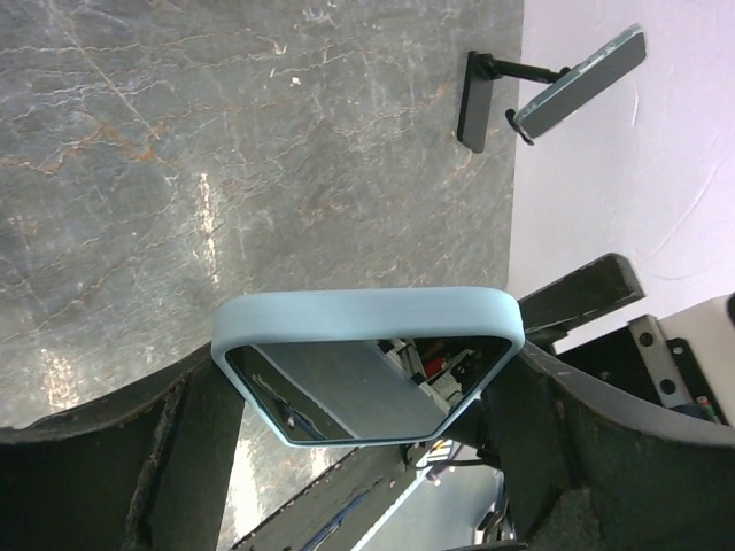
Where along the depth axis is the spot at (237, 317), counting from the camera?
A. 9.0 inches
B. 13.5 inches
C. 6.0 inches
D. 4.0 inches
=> D
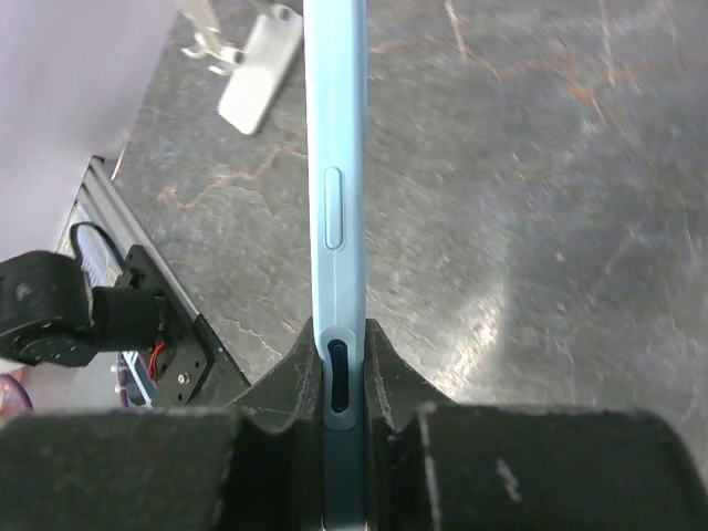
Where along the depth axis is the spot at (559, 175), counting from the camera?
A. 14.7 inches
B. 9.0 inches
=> B
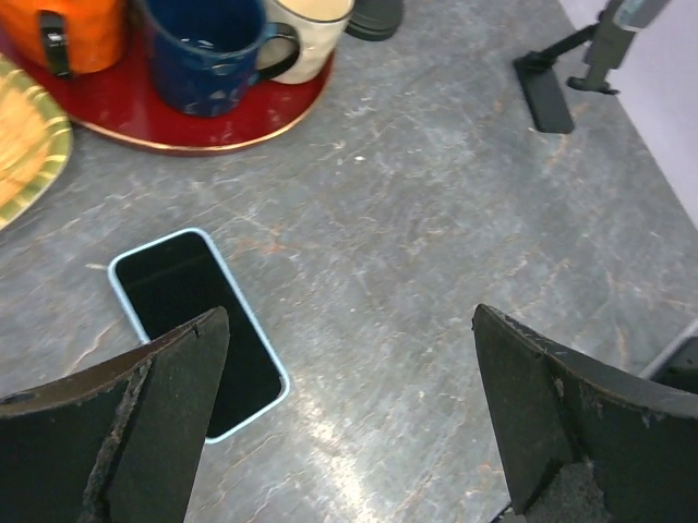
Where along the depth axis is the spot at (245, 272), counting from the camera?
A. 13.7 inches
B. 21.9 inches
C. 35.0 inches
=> A
